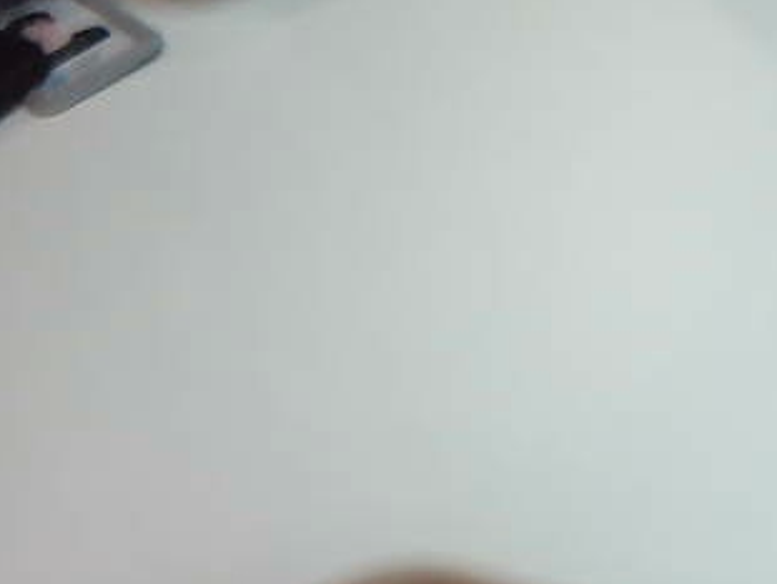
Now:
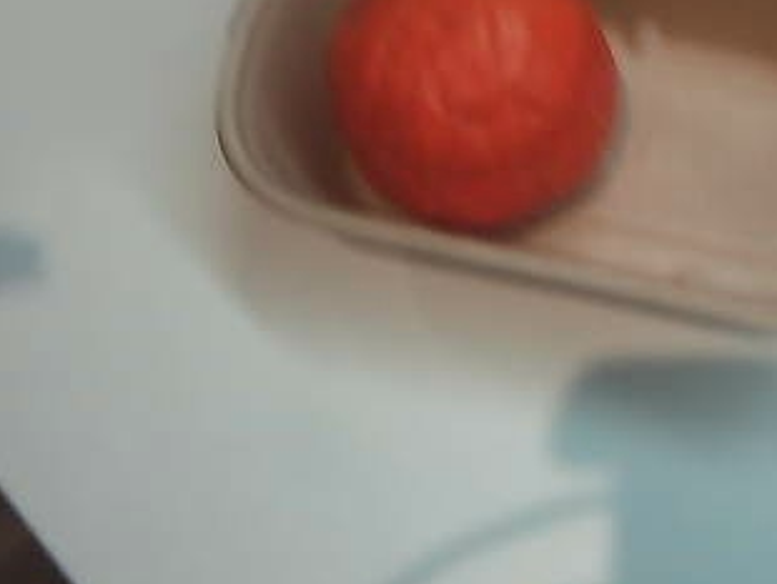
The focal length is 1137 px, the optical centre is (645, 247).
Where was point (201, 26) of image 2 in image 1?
out of view
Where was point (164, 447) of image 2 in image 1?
out of view
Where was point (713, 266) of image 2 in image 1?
out of view
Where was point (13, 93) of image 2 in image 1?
out of view
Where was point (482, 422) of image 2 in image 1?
out of view
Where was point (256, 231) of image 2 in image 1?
out of view
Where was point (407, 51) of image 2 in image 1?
out of view
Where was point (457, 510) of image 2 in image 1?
out of view
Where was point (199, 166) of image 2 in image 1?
out of view
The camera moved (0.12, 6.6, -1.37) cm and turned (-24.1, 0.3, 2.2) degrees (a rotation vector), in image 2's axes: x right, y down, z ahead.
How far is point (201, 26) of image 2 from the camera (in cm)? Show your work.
In image 1: out of view, so can't triangulate
Estimated depth ≈ 36.6 cm
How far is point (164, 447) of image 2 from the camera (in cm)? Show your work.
In image 1: out of view, so can't triangulate
Estimated depth ≈ 31.9 cm
